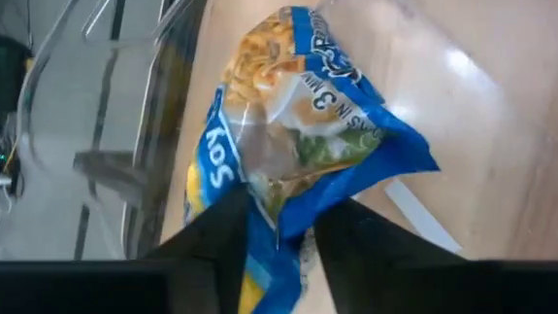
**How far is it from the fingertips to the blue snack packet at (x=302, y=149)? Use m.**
0.027 metres

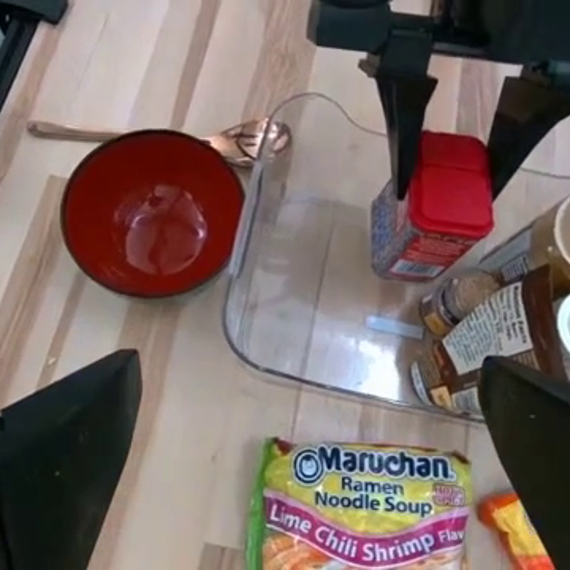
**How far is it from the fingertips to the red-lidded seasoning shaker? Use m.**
0.200 metres

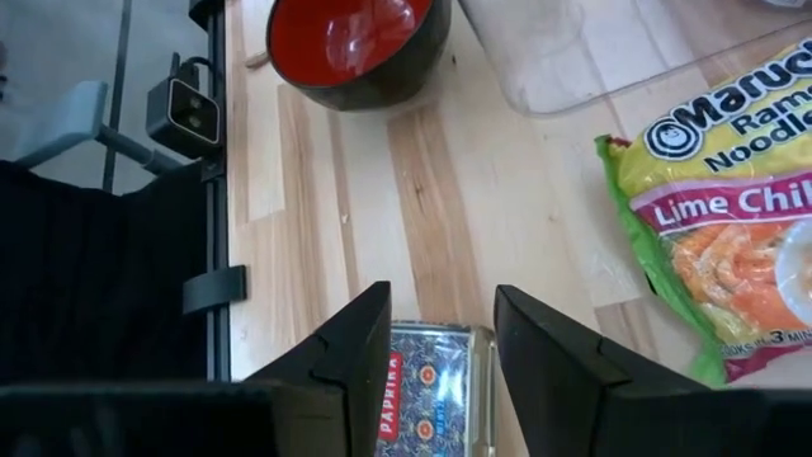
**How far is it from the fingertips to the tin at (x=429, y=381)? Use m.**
0.087 metres

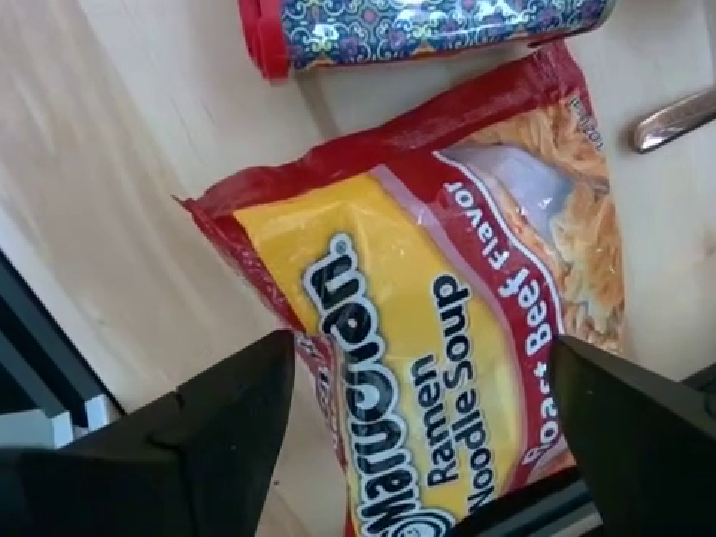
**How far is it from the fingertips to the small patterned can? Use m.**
0.070 metres

